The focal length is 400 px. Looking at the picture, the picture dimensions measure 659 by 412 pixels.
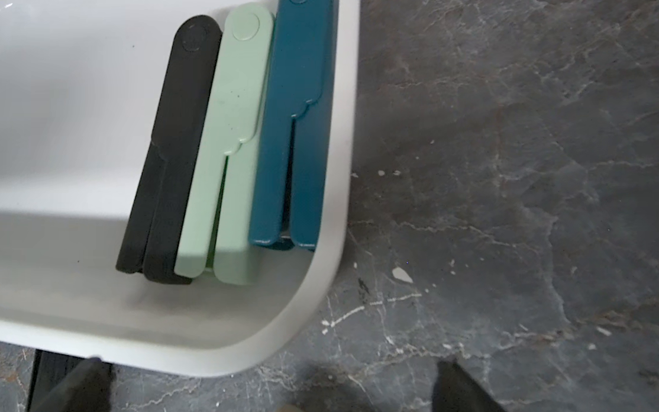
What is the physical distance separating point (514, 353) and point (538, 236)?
4.6cm

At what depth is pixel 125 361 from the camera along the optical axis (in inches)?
5.55

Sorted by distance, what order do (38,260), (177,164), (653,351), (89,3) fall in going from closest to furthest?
(653,351) → (177,164) → (38,260) → (89,3)

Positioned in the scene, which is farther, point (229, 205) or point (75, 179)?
point (75, 179)

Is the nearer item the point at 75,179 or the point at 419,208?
the point at 419,208

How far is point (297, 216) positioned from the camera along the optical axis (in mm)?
183

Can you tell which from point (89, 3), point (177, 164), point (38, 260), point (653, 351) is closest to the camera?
point (653, 351)

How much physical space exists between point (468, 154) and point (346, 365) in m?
0.11

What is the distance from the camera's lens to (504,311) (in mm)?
186

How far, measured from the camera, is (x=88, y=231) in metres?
0.24

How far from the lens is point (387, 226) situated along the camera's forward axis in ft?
0.66

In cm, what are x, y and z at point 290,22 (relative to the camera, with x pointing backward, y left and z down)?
(-19.9, 2.1, -9.0)

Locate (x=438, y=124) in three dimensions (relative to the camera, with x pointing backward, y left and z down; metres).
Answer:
(-0.205, -0.053, -0.039)

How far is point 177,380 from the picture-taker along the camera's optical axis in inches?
8.34

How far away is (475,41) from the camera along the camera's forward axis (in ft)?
0.68

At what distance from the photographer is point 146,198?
20.0 centimetres

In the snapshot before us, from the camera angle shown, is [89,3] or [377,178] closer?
[377,178]

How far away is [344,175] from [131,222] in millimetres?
128

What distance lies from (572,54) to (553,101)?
2.4 centimetres

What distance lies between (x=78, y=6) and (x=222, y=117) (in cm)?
18.2

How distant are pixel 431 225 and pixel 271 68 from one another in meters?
0.11

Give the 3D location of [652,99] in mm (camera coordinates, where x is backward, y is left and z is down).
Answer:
(-187, -136, -44)

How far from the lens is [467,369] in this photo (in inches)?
7.27
